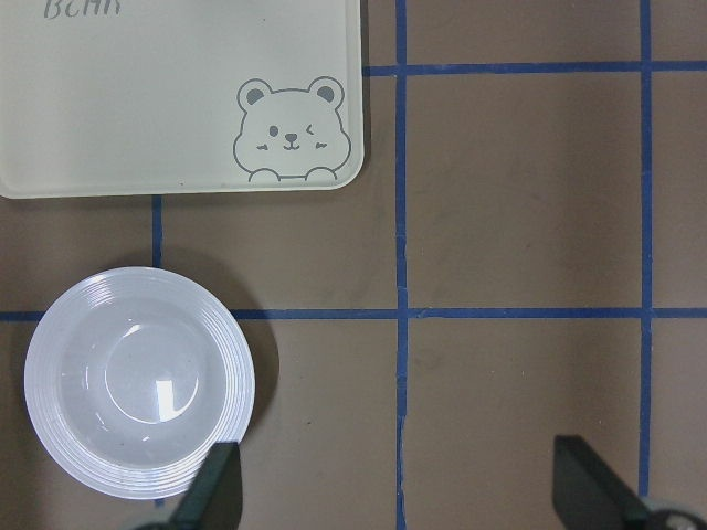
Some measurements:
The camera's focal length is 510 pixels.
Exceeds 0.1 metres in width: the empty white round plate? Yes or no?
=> Yes.
